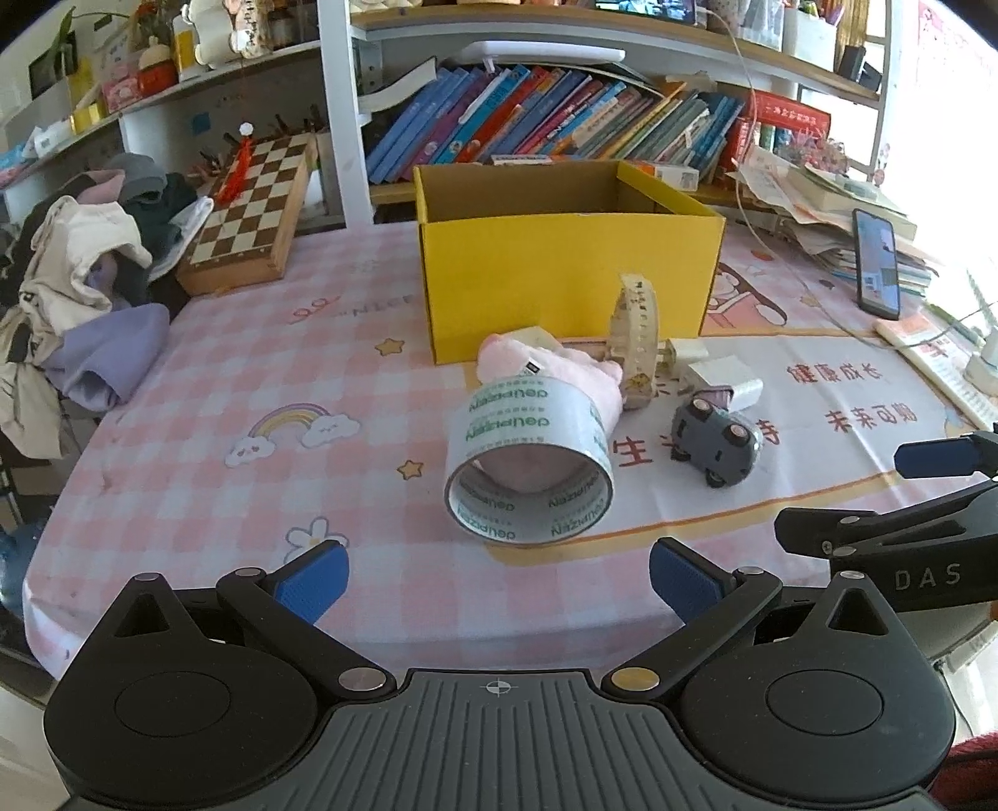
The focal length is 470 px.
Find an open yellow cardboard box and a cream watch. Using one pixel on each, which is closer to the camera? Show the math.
Open yellow cardboard box: pixel (568, 275), depth ~ 32.4 cm
Cream watch: pixel (637, 337), depth ~ 27.5 cm
Comparison: 27.5 < 32.4
Closer to the camera: cream watch
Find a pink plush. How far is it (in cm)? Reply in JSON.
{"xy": [562, 369], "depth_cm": 23.6}
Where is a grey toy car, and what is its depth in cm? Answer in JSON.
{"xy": [718, 440], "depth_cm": 25.7}
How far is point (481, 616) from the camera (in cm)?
21.6
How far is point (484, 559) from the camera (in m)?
0.24
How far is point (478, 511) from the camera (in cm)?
24.6
